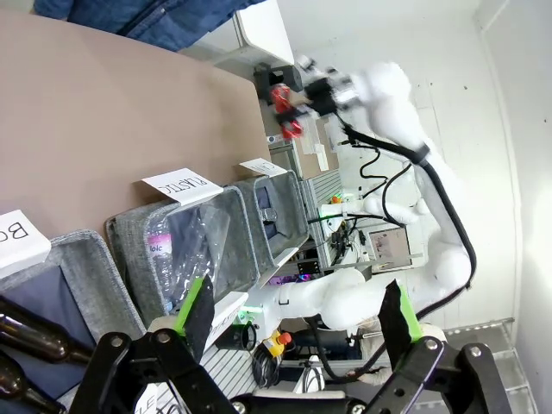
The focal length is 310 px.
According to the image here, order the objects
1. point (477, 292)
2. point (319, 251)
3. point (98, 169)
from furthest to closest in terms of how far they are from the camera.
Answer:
point (477, 292), point (319, 251), point (98, 169)

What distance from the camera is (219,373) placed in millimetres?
788

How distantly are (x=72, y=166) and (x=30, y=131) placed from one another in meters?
0.087

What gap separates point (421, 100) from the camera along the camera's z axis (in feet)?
8.352

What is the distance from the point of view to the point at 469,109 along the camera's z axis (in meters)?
2.407

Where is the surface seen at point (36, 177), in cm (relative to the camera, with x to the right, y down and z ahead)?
(-33.2, -6.2, 32.6)

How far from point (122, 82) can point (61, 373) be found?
0.493 metres

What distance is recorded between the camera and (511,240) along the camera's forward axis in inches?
100.87

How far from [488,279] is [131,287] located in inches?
134.10

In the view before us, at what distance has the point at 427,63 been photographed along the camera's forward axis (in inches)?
95.57

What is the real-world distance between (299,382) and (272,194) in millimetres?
713

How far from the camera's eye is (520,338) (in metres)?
2.518

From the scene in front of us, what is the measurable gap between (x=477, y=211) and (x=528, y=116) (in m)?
1.070

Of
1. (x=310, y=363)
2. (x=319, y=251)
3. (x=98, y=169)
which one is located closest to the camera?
(x=98, y=169)

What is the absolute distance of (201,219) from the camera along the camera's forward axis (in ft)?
2.086

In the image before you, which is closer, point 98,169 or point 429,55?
point 98,169

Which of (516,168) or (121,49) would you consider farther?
(516,168)

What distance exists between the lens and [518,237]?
98.25 inches

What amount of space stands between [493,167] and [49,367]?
10.648 ft

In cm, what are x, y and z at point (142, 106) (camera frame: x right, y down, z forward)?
(-26.8, -22.4, 52.9)

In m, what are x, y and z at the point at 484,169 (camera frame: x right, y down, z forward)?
(1.914, -0.509, 2.498)

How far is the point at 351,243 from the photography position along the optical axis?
2414 millimetres
